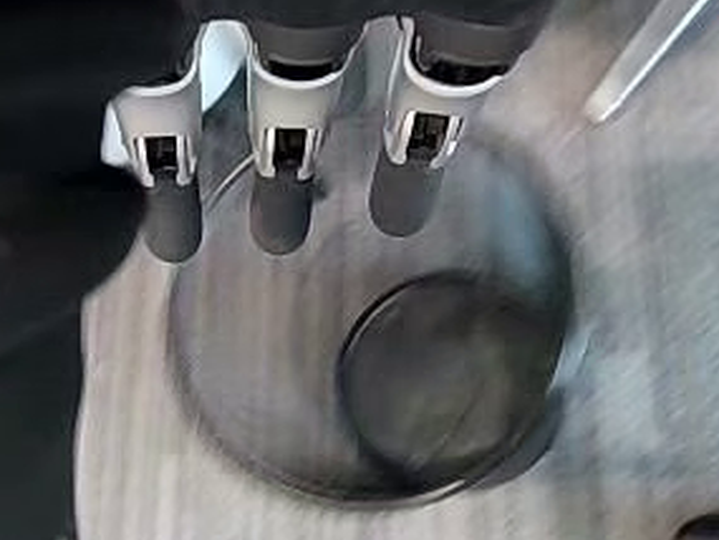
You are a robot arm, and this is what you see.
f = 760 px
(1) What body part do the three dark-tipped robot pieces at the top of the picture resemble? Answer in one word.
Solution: Fingers
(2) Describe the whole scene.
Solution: A robotic hand with three dark-tipped, light-coloured fingers reaches in from the top of the picture. Below it is a large, round, see-through object with a smaller dark circle towards its lower right, on a pale, streaky surface. The left edge of the picture is dark, and the image is rather blurry.
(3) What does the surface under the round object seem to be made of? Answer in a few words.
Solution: Wood, or something wood-like
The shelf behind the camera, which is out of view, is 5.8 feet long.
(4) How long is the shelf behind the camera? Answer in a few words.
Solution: 5.8 feet
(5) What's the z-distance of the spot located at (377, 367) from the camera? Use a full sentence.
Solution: Relative to the camera, the spot located at (377, 367) sits at a depth of 0.61 meters.
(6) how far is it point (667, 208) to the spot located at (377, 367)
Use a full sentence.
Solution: The estimated distance from the spot located at (377, 367) to point (667, 208) is 0.24 meters.
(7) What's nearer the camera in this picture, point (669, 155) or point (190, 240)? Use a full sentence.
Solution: Comparing how far point (669, 155) and point (190, 240) are from the camera, the nearer is point (190, 240).
